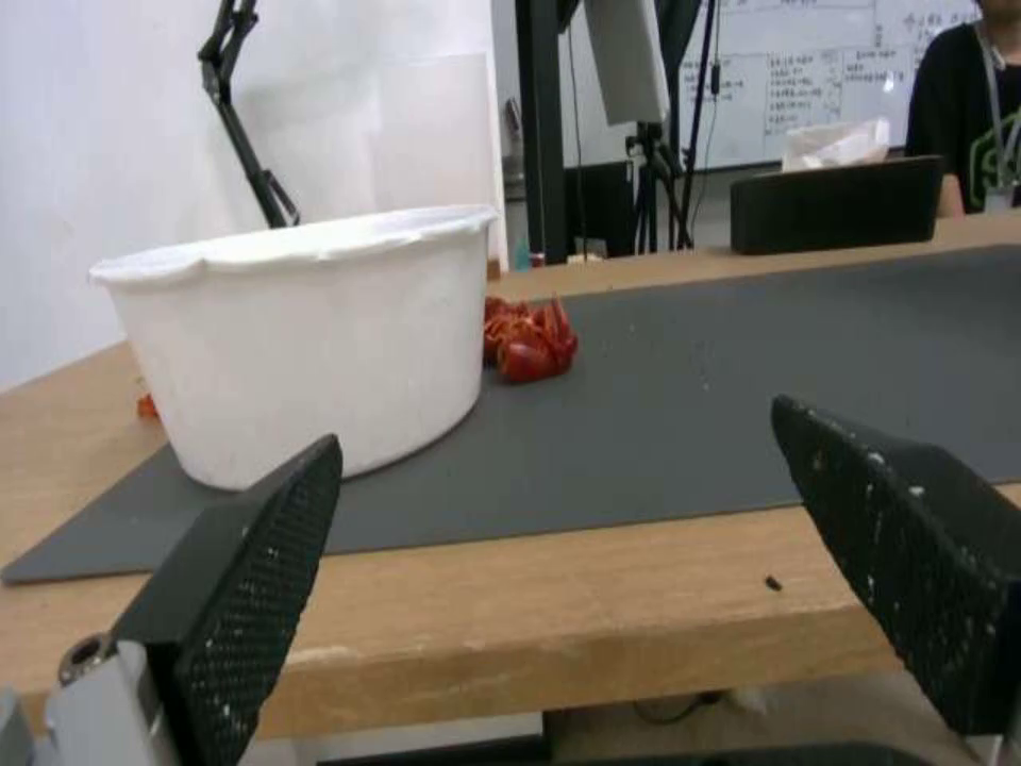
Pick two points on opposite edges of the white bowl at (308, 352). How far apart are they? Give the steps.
Physical size ≈ 17.6 cm
Edge pixels: (144, 377), (482, 326)
Size in the image = √((482 - 144)² + (377 - 326)²) = 342 px
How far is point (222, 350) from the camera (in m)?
0.232
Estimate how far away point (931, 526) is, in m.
0.074
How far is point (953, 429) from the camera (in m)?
0.243
